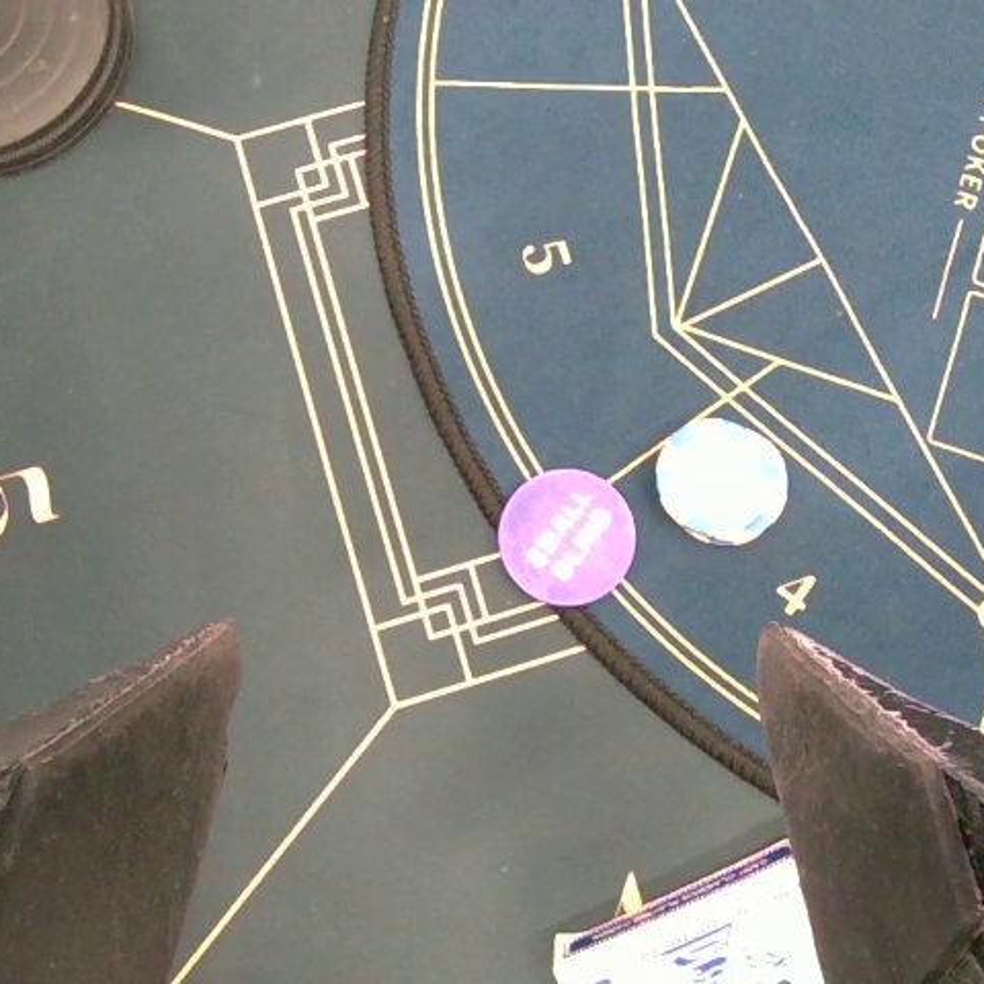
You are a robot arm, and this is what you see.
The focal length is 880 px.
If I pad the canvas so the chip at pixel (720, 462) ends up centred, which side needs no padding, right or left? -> left
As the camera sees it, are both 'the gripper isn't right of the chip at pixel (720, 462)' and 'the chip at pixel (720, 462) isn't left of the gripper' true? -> yes
